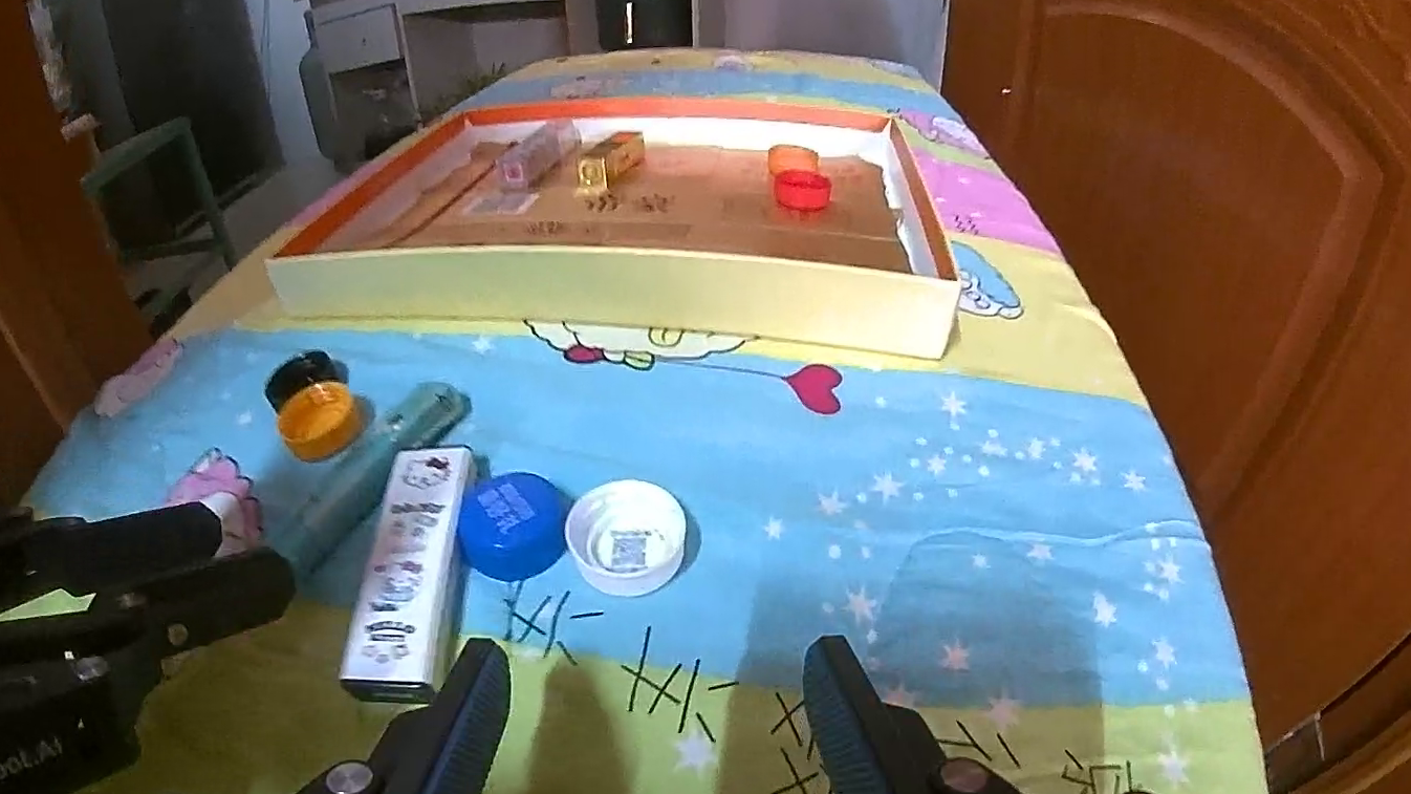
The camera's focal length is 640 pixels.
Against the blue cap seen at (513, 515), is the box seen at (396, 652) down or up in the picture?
down

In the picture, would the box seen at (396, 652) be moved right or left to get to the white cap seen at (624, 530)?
right

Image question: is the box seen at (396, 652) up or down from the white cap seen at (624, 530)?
down

